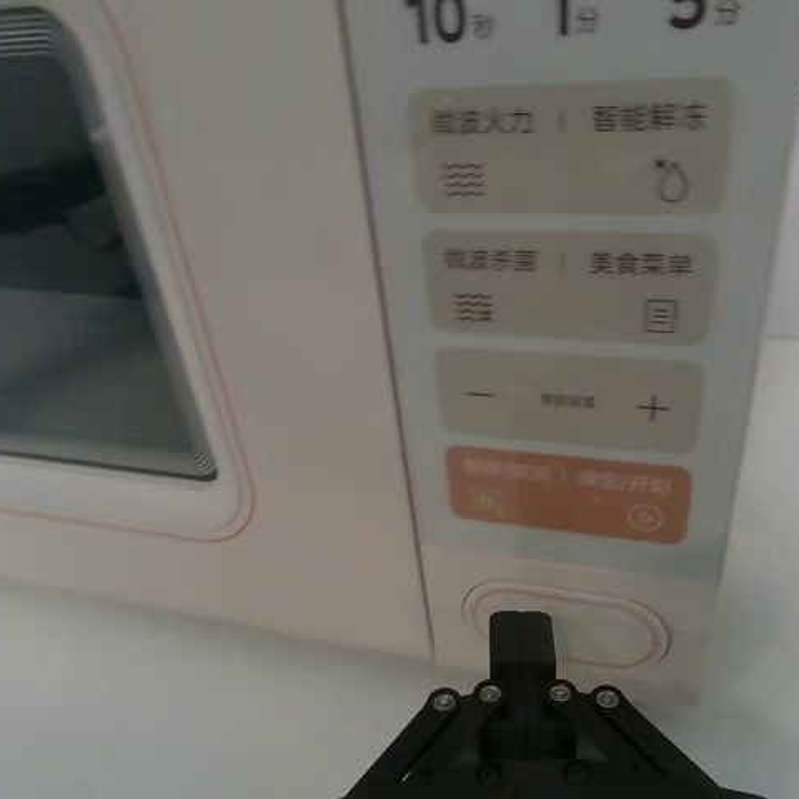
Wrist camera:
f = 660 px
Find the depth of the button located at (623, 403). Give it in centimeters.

I'd say 14.5 centimeters.

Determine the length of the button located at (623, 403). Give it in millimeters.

Probably 59 millimeters.

